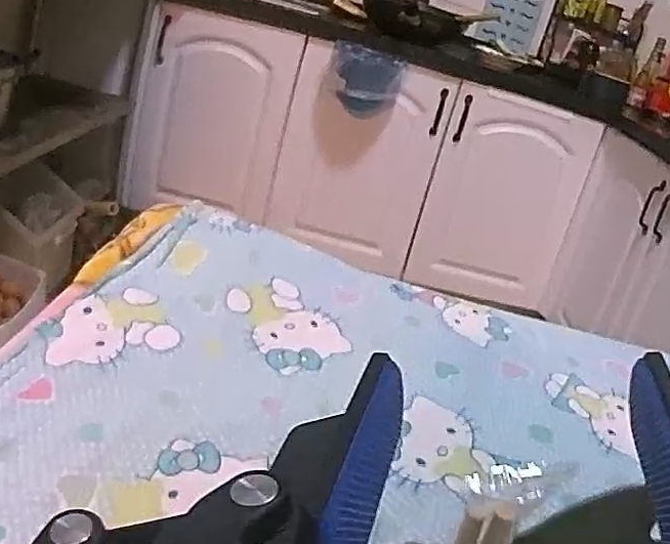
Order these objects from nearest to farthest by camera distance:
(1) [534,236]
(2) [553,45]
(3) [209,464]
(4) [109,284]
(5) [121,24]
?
(3) [209,464]
(4) [109,284]
(5) [121,24]
(1) [534,236]
(2) [553,45]

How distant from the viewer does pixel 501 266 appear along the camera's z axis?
1.712m

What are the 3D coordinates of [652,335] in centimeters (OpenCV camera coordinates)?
(60.6, 13.2, 111.2)

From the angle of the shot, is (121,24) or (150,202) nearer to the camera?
(121,24)

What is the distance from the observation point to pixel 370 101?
4.981 ft

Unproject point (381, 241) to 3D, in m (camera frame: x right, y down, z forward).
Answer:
(0.126, -0.083, 1.711)

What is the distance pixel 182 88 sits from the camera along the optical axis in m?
1.574

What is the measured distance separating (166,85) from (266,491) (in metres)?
1.631

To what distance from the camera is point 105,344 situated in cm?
43.6

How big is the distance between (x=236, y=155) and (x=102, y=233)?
419 mm

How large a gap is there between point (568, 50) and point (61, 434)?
76.22 inches

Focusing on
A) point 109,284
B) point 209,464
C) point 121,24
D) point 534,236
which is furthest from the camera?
point 534,236

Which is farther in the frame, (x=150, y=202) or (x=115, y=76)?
(x=150, y=202)

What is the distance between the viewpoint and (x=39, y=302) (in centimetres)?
118.5

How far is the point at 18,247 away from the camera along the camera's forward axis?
45.82 inches

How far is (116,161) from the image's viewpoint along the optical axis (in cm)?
161.5

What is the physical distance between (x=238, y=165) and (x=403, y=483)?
136.3 centimetres

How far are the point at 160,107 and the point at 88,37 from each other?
0.283 m

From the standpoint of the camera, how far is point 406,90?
1527 mm

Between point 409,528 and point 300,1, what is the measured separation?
65.76 inches

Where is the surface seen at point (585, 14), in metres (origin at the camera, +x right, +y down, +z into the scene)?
(0.784, -0.842, 1.816)

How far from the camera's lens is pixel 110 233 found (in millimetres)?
1491
